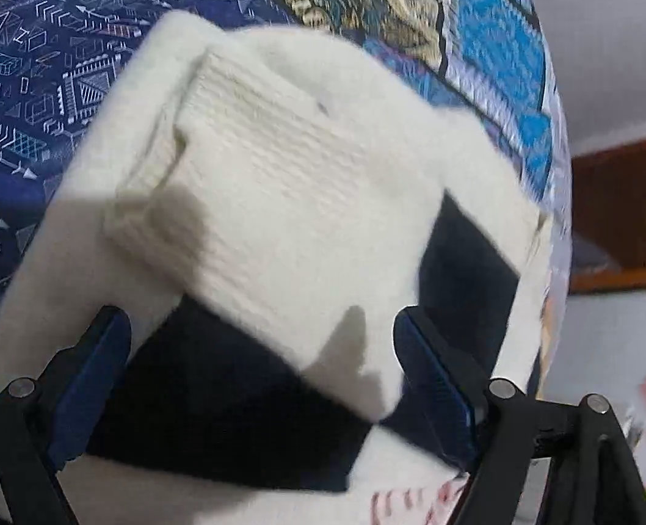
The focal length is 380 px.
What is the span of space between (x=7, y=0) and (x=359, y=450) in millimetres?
274

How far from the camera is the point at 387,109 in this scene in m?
0.164

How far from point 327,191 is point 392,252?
39 mm

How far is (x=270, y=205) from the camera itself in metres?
0.119

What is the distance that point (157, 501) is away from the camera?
0.332 ft

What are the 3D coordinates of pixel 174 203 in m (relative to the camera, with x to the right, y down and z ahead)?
(-0.043, -0.017, 0.103)

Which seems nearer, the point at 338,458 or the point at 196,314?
the point at 196,314

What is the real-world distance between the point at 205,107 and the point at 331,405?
11.7 cm

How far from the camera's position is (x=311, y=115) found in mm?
133

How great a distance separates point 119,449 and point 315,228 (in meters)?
0.101

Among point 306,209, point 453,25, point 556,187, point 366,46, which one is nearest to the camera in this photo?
point 306,209

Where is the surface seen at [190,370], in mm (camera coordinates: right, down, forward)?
(-42, 36, 113)

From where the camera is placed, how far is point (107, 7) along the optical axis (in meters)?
0.125

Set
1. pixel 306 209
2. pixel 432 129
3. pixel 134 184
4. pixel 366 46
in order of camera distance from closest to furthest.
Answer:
1. pixel 134 184
2. pixel 306 209
3. pixel 432 129
4. pixel 366 46

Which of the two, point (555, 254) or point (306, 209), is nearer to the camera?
point (306, 209)

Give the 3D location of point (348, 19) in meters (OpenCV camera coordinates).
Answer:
(0.024, -0.169, 0.225)

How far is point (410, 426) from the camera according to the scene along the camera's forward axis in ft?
0.532

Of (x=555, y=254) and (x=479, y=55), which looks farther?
(x=555, y=254)

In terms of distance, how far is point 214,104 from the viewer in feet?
0.379

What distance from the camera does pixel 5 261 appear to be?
0.304 feet

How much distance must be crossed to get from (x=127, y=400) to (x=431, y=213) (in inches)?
5.89

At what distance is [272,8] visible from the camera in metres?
0.166

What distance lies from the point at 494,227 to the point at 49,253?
0.231 metres
